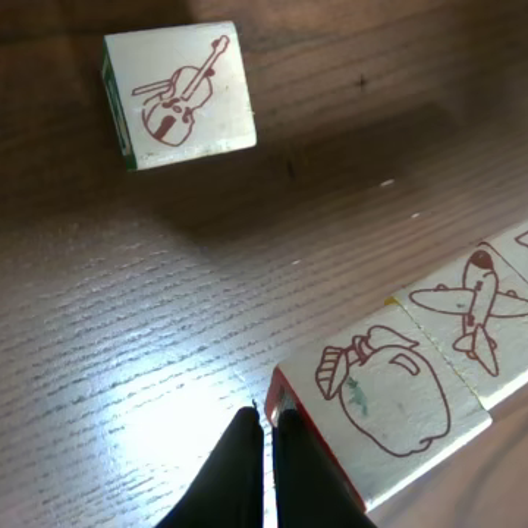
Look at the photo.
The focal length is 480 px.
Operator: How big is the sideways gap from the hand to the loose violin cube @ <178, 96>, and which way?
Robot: 20 mm left
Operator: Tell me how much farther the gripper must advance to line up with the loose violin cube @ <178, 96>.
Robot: 45 mm
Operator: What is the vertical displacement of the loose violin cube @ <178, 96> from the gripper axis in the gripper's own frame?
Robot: 59 mm up
